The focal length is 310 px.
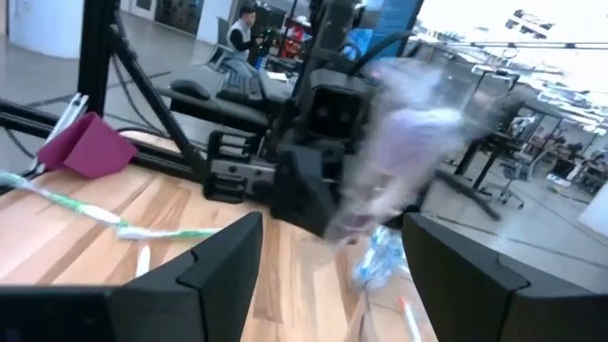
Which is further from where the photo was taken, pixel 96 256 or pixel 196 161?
pixel 196 161

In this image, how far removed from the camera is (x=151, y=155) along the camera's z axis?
0.635 metres

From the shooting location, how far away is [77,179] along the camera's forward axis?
0.500m

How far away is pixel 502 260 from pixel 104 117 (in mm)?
697

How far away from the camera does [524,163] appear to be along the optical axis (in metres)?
5.038

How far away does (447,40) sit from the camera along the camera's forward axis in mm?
4752

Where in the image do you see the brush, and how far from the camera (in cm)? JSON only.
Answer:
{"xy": [404, 156], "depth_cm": 10.8}

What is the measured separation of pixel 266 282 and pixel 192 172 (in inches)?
11.45

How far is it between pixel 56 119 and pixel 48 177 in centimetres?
20.3

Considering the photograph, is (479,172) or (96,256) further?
(479,172)

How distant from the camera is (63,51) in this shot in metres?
3.675

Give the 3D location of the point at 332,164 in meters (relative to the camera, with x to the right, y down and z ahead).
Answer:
(0.023, -0.006, 0.244)

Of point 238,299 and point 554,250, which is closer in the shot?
point 238,299

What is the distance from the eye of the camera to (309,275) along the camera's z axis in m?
0.488

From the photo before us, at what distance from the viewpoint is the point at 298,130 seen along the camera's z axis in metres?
0.266

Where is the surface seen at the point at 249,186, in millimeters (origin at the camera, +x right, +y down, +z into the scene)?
(-43, 11, 244)

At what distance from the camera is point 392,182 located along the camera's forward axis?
0.116 meters

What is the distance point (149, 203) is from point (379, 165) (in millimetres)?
490
